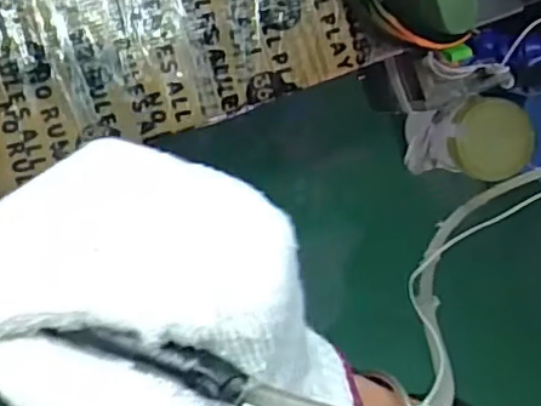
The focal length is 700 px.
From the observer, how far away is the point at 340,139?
4.388 ft

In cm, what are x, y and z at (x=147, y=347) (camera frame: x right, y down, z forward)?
(-3.3, 3.8, 19.2)

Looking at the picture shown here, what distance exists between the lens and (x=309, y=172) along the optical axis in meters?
1.364

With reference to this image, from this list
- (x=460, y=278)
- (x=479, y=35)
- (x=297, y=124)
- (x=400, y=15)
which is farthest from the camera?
(x=460, y=278)

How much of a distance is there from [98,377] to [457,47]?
1.211 feet

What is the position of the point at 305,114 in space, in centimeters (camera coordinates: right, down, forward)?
(6.4, -16.8, 132.5)

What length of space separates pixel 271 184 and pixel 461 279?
2.084 feet

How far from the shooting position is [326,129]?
1.336 m

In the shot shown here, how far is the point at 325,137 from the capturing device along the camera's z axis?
1.342 metres

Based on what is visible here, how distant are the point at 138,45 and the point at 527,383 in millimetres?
1444

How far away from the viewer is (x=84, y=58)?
53.5 cm

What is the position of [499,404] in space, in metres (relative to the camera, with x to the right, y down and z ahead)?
(0.522, 0.456, 1.741)

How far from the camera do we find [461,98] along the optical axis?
2.186ft

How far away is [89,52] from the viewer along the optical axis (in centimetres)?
53.5

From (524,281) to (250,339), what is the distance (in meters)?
1.520

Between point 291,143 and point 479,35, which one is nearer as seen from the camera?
point 479,35

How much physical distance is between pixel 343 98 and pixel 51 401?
3.765ft

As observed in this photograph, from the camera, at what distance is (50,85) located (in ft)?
1.741

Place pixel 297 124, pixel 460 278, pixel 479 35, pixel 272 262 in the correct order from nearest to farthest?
pixel 272 262, pixel 479 35, pixel 297 124, pixel 460 278

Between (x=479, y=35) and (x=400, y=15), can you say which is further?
(x=479, y=35)

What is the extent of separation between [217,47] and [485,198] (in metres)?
0.231

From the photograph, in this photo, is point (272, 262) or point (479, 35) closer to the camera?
point (272, 262)

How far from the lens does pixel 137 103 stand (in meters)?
0.546
